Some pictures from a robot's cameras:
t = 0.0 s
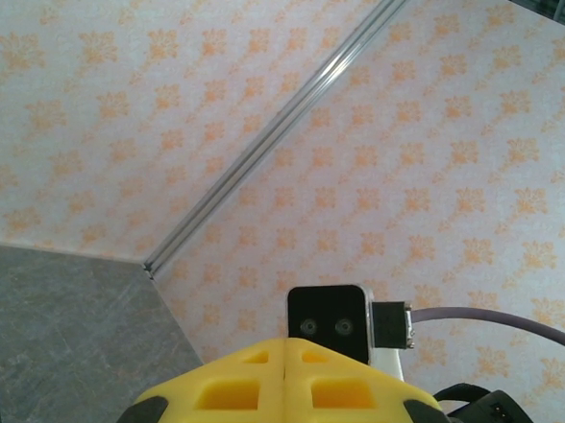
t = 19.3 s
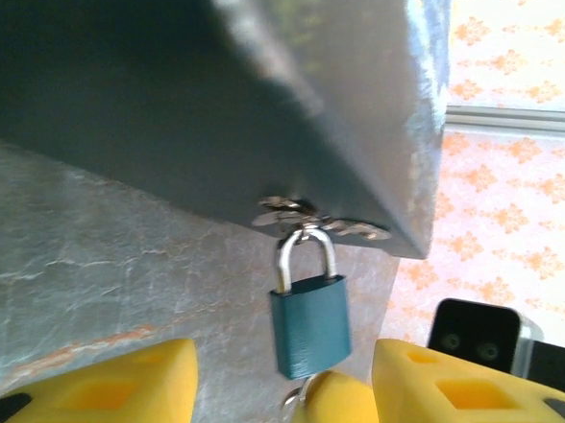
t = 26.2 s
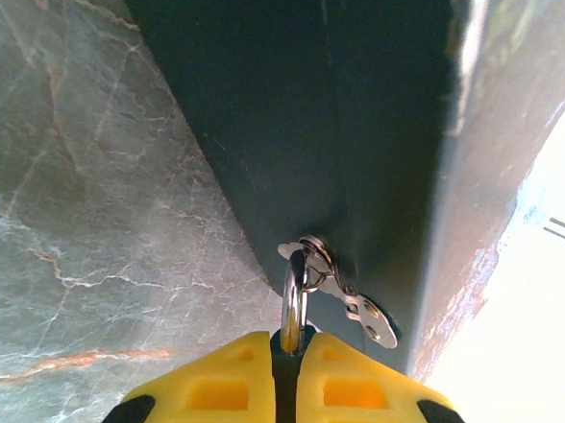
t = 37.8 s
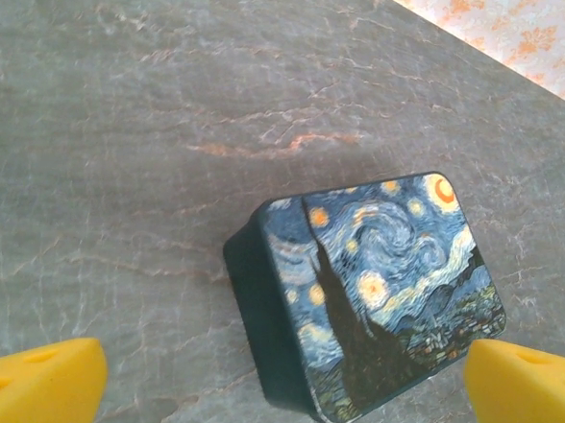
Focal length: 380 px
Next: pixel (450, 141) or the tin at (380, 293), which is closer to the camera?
The tin at (380, 293)

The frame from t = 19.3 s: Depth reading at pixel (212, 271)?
17.8 cm

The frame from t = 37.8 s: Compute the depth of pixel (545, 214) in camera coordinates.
48.5 cm

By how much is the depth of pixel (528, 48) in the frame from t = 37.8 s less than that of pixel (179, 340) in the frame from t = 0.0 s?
16.5 cm

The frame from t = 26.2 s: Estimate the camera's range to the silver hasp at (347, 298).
10.3 cm

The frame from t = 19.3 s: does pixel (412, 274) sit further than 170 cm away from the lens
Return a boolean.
False

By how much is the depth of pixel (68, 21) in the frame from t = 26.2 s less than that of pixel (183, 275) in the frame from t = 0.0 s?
84.3 cm

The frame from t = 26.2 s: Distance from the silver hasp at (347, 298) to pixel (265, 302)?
8.6 cm

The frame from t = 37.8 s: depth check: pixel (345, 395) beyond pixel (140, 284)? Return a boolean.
False

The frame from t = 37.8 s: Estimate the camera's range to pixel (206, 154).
29.7 cm

